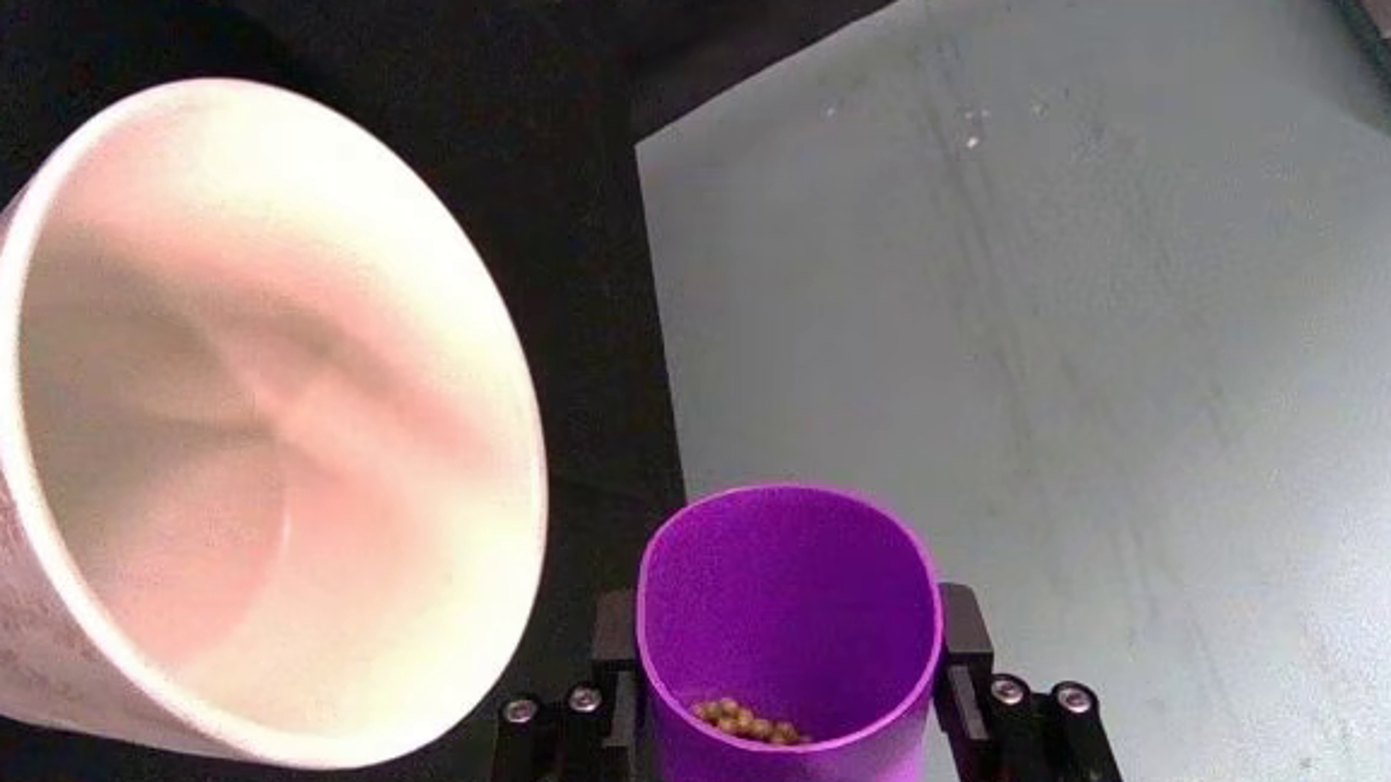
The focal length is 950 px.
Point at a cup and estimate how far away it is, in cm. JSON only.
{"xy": [249, 455], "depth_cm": 24.3}
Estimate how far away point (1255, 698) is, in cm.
59.5
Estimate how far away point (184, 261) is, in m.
0.225
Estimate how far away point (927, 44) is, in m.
0.871
